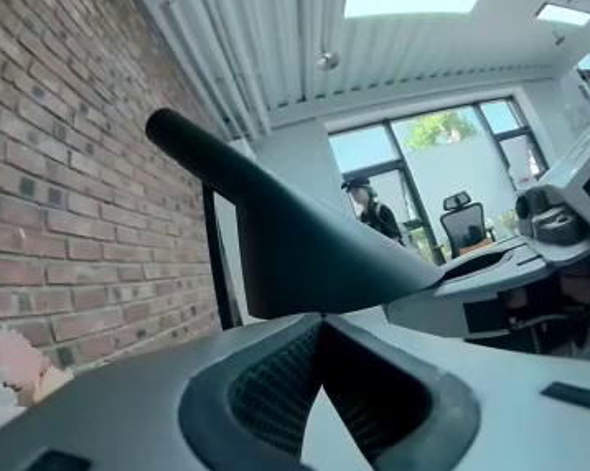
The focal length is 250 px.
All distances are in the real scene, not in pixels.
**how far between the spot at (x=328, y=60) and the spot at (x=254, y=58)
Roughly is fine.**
0.8 m

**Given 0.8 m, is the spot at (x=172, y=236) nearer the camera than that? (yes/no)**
no

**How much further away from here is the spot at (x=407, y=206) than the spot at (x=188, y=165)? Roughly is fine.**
3.0 m

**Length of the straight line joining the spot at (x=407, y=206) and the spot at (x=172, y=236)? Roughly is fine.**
3.0 m

